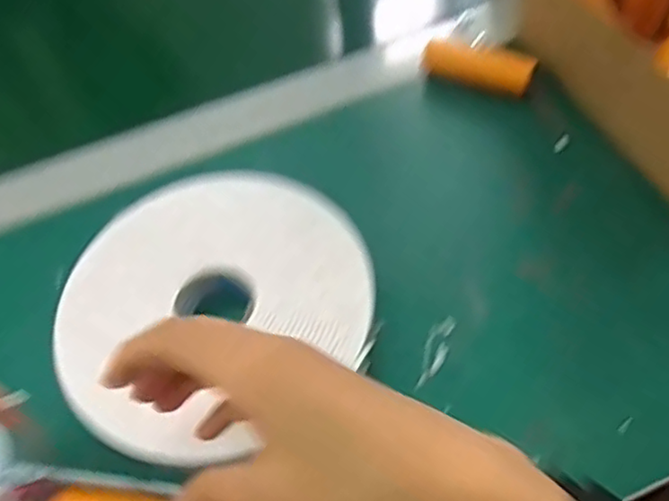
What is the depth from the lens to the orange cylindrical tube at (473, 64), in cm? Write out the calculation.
Edge pixels: (423, 51), (531, 79)
True size across the view ≈ 7.1 cm
Apparent size = √((531 − 423)² + (79 − 51)²) = 112 px
Focal length ≈ 640 px
Distance = focal length × true size ÷ apparent size = 640 × 7.1 ÷ 112 = 40.6 cm
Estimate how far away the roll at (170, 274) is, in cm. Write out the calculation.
Edge pixels: (53, 319), (373, 319)
True size across the view ≈ 17.0 cm
Apparent size = 373 − 53 = 320 px
Distance = focal length × true size ÷ apparent size = 640 × 17.0 ÷ 320 = 34.0 cm
